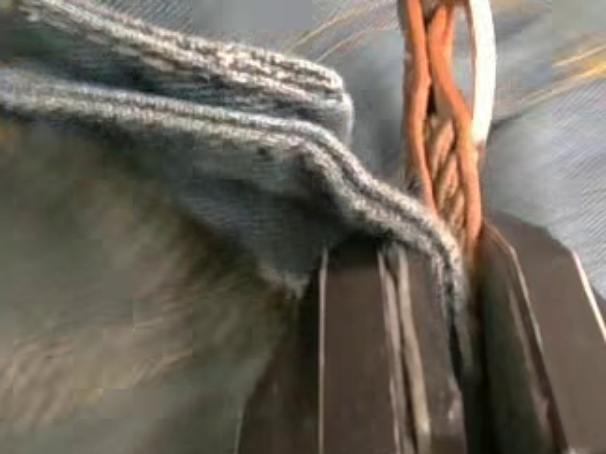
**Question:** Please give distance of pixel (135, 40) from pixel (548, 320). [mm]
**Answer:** 54

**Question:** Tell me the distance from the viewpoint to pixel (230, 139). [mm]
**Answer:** 77

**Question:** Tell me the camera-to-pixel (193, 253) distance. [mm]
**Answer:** 108

